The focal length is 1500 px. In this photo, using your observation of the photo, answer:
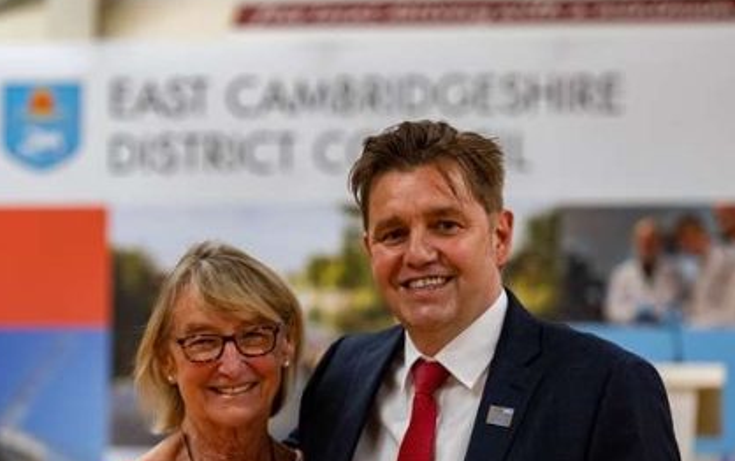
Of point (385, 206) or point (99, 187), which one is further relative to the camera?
point (99, 187)

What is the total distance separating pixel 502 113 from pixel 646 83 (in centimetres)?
59

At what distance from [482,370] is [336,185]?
387 cm

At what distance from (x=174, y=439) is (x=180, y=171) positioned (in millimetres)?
3773

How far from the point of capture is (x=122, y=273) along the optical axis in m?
6.20

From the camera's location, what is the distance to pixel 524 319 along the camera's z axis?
2346mm

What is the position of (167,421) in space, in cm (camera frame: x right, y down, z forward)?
(-34, 32, 255)

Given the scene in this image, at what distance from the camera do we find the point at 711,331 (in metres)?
5.97

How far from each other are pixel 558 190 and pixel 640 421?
157 inches

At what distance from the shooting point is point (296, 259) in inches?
242

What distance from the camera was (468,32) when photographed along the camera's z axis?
6131 millimetres

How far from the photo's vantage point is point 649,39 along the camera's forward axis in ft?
19.8

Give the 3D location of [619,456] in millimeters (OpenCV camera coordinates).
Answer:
(353, 316, 2104)

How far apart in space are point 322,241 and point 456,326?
3813mm

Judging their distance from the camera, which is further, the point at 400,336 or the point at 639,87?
the point at 639,87

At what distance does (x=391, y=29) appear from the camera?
6190mm

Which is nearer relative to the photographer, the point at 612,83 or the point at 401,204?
the point at 401,204

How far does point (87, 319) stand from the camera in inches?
246

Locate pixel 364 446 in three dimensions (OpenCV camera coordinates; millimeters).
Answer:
(-4, 346, 2416)

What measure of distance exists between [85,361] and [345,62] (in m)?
1.64

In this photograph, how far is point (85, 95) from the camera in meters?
6.23
